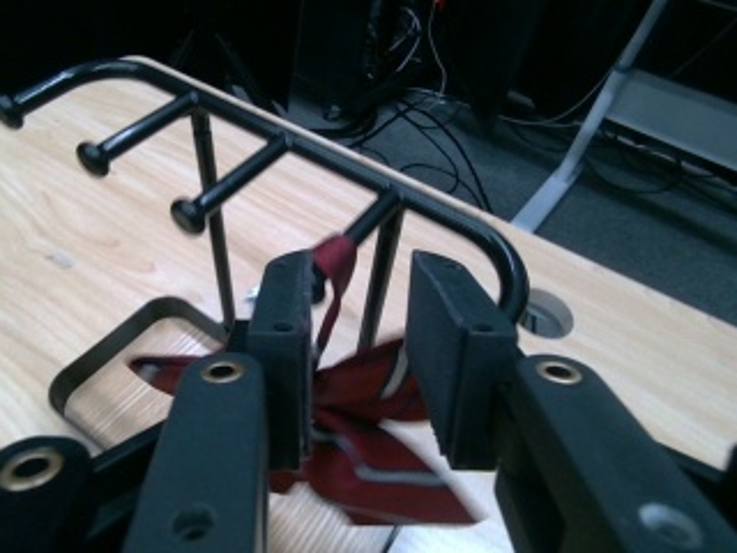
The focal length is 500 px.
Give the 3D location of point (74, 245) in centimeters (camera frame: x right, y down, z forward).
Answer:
(-22.8, -2.4, 36.7)

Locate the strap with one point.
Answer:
(335, 261)

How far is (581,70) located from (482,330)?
1.808 m

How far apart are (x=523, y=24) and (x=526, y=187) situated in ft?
1.516

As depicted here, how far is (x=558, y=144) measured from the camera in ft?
5.894

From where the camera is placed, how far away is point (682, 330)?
40.6 centimetres

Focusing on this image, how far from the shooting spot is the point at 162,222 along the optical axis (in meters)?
0.397

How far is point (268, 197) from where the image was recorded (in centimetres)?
43.8

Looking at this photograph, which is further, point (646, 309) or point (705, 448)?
point (646, 309)

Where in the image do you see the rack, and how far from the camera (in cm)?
(293, 139), 17.3 cm

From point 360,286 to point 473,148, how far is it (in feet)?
4.710

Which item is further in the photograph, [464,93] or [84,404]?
[464,93]

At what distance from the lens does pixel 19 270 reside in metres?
0.343

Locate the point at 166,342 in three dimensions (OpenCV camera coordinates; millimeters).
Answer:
(-131, 43, 314)

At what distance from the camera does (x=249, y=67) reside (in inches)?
55.90

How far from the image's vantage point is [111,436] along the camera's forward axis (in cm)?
27.0

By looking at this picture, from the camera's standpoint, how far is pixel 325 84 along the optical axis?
1.604 m

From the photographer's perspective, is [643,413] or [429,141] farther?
[429,141]

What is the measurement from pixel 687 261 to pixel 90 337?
1601 millimetres
